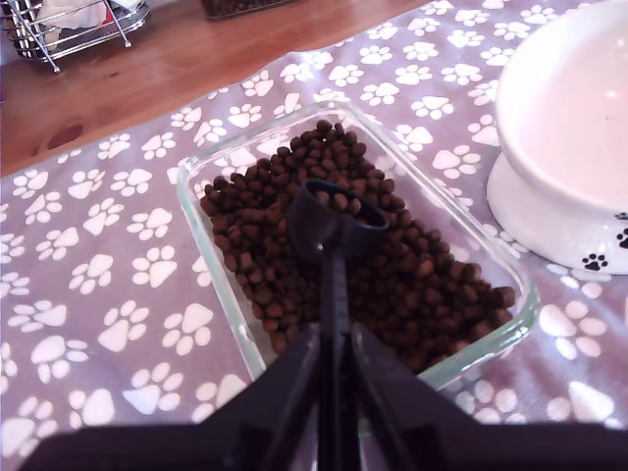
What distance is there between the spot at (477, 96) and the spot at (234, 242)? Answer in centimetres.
approximately 24.0 centimetres
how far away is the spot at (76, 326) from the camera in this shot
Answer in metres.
approximately 0.278 metres
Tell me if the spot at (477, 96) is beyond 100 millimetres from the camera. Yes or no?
yes
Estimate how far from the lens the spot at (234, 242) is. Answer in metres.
approximately 0.239 metres
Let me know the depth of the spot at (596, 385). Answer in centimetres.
approximately 20.5 centimetres
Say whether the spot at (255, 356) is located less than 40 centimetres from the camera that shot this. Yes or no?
yes
